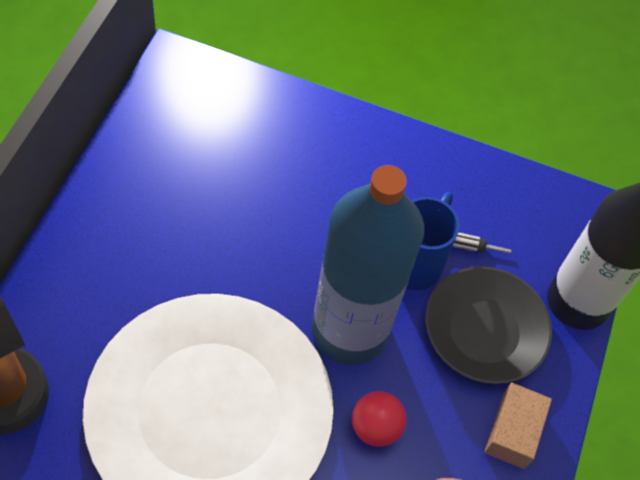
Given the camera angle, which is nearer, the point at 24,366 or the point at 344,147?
the point at 24,366

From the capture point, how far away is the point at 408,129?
1250 millimetres

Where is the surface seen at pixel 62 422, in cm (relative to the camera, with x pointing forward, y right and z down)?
(102.8, -27.1, 19.2)

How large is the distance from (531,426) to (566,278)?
170 millimetres

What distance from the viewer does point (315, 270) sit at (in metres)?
1.14

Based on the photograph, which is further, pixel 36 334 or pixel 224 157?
pixel 224 157

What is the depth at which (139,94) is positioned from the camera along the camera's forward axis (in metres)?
1.24

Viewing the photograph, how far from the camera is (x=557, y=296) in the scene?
111.4cm

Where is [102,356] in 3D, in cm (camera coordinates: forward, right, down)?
(105.1, -23.4, 12.5)

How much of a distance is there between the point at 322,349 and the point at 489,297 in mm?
208

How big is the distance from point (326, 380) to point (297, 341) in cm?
5.5

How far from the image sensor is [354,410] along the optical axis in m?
1.02

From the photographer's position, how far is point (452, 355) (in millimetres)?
1086

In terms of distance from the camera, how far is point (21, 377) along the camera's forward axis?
0.98m

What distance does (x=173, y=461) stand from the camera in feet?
3.32

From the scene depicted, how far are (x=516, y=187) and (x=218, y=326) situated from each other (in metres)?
0.41
